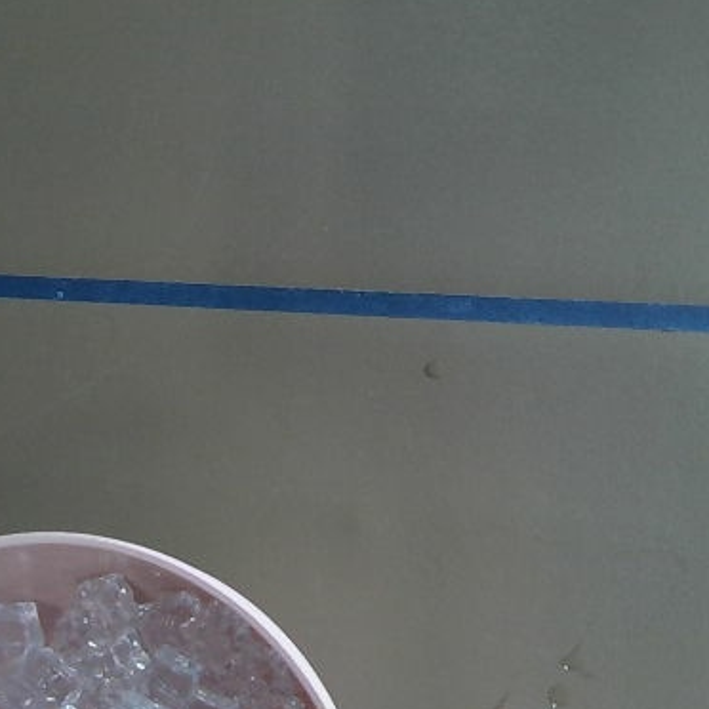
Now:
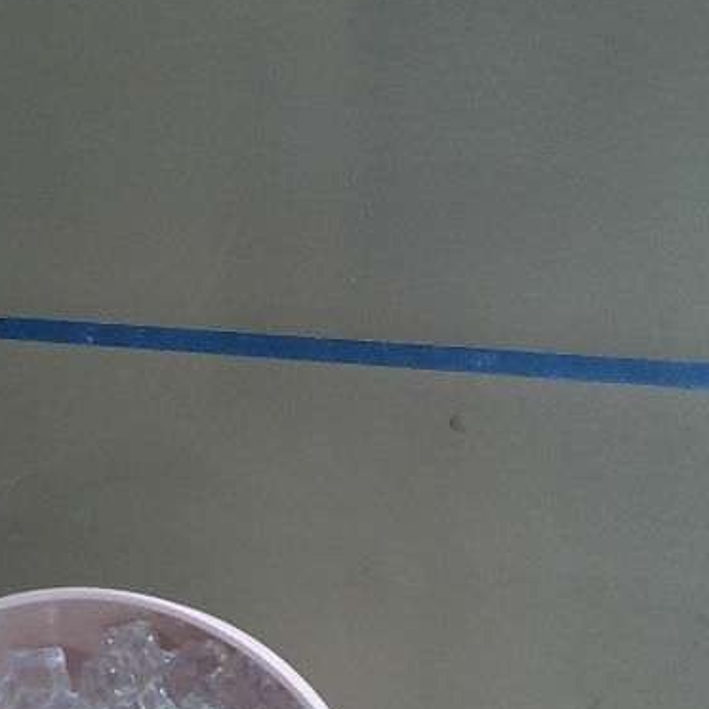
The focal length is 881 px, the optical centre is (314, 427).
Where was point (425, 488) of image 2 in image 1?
[401, 438]
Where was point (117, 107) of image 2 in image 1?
[84, 59]
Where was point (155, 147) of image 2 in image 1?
[123, 99]
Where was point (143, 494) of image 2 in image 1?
[117, 450]
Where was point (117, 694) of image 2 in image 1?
[90, 646]
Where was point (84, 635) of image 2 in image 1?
[58, 589]
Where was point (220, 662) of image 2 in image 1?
[193, 612]
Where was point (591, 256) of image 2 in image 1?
[565, 199]
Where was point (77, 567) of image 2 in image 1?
[51, 524]
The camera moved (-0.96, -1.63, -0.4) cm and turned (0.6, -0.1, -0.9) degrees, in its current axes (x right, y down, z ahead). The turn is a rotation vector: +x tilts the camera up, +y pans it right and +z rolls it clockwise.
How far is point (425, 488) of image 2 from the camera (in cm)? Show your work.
In image 1: (401, 438)
Lens distortion: small
With the camera's turn undone = (401, 438) rotated by (-0.6, 0.1, 0.9) degrees = (402, 449)
Parallax in y = 449 - 488 = -39 px
Pixels from centre = 449 - 427 = 22 px
Depth = (focal length × move down - pixels from centre × move ahead) / parallax = (881 × (-1.63) - 22 × (-0.4)) / (-39) = (-1436.03 - (-8.8)) / (-39) = -1427.23 / (-39) = 36.6 cm
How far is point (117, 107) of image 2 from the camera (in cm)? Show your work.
In image 1: (84, 59)
Lens distortion: small
With the camera's turn undone = (84, 59) rotated by (-0.6, 0.1, 0.9) degrees = (92, 66)
Parallax in y = 66 - 107 = -41 px
Pixels from centre = 66 - 427 = -361 px
Depth = (focal length × move down - pixels from centre × move ahead) / parallax = (881 × (-1.63) - (-361) × (-0.4)) / (-41) = (-1436.03 - 144.4) / (-41) = -1580.43 / (-41) = 38.5 cm
